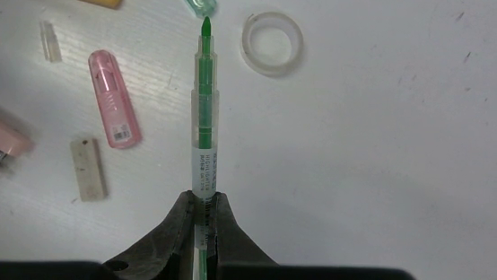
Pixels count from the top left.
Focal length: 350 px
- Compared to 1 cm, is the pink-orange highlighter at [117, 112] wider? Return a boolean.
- true
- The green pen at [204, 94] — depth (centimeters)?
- about 12.5 cm
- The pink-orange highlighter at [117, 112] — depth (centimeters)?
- about 29.9 cm
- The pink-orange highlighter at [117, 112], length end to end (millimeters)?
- about 86 mm
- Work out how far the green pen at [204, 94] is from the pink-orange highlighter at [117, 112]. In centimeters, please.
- about 19.3 cm
